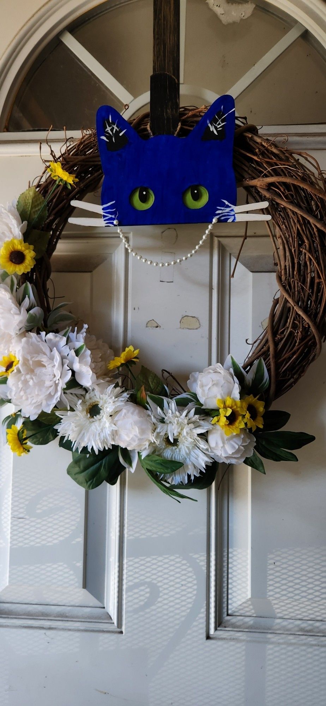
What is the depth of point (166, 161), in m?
0.76
